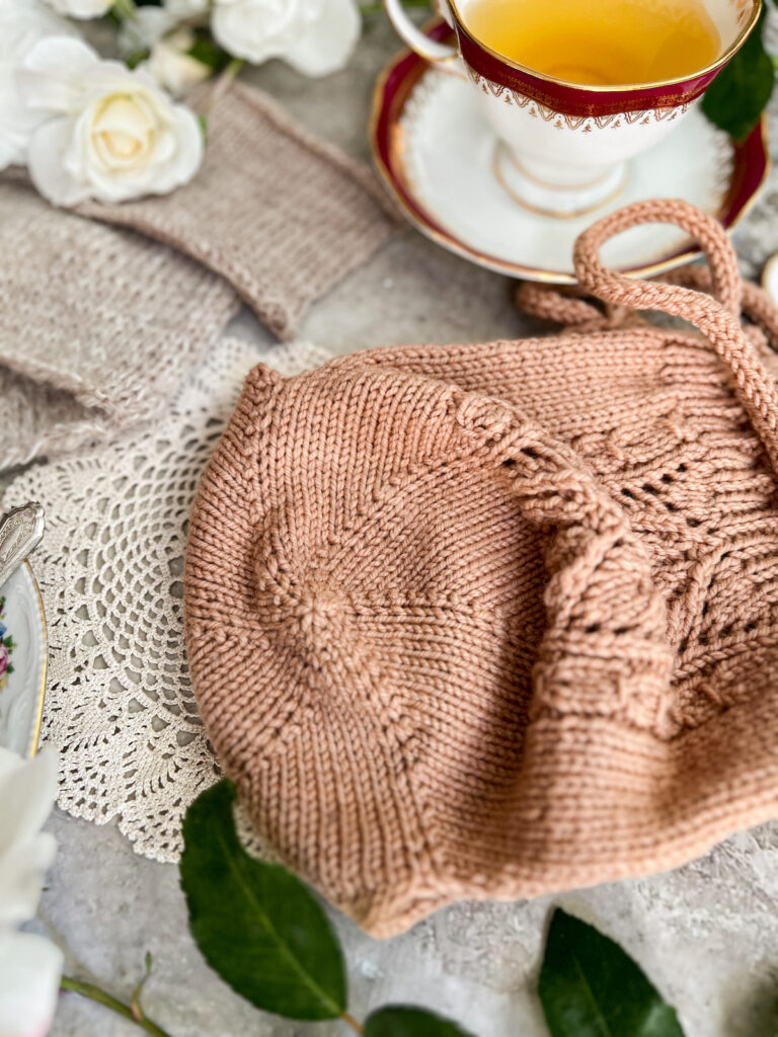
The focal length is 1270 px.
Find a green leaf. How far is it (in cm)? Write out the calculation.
Position in the image: (256, 918)
Edges: (187, 810), (320, 1018)
Size in the image = √((320 - 187)² + (1018 - 810)²) = 247 px
Physical size ≈ 6.4 cm
Distance from the camera = focal length · physical size / size in the image = 1270 · 6.4 / 247 = 32.9 cm
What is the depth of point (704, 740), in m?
0.342
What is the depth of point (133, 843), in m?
0.361
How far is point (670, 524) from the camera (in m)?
0.367
